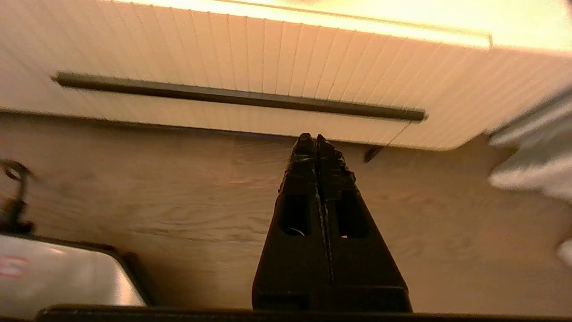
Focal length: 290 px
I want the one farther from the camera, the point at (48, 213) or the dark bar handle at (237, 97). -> The point at (48, 213)
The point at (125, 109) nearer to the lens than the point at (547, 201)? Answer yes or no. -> Yes
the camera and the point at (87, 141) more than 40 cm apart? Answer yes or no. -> Yes
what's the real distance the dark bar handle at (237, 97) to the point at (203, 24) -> 13.6 cm
